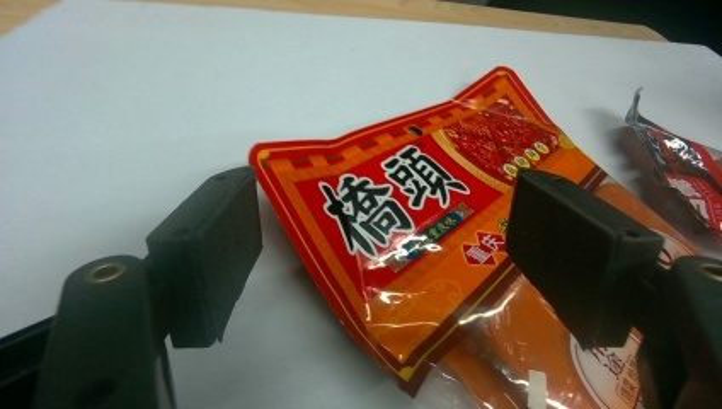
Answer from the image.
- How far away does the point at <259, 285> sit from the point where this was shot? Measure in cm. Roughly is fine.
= 12
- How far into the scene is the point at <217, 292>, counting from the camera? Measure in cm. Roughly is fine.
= 7
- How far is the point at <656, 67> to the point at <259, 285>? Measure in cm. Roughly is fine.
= 47
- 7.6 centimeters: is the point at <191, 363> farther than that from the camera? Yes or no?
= Yes
